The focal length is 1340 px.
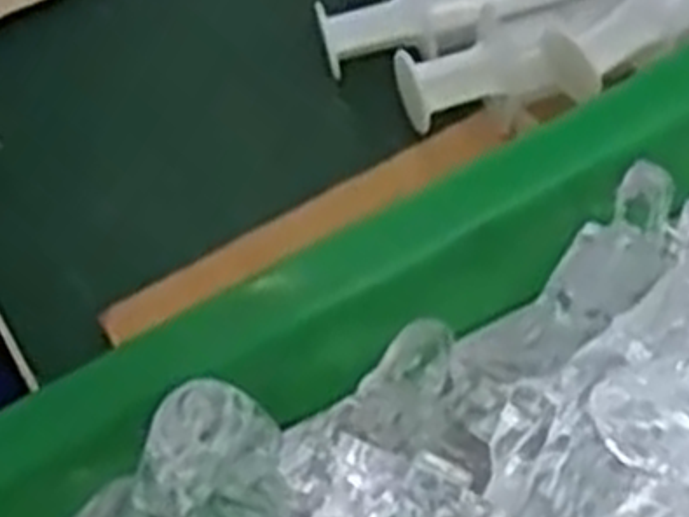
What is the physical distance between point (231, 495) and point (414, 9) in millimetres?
156

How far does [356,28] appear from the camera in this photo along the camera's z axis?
0.358 meters

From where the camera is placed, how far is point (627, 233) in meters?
0.258

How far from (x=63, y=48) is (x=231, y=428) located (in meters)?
0.177

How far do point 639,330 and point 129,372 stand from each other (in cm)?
9.3

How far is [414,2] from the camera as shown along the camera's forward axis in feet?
1.162

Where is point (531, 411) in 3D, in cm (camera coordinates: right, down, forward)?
(3.5, 2.8, 24.8)

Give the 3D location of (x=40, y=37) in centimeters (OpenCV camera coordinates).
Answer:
(-8.5, -6.2, 38.7)

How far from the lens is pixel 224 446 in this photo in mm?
247

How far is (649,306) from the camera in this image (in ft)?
0.803

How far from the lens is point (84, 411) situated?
24.4 centimetres

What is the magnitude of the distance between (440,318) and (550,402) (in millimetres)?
32

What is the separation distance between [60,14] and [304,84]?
0.240 feet

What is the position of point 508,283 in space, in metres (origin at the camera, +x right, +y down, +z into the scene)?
(0.033, 0.005, 0.270)

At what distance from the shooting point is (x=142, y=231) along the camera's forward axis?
0.378 metres

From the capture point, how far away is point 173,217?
0.376 meters

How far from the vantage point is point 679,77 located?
254 millimetres
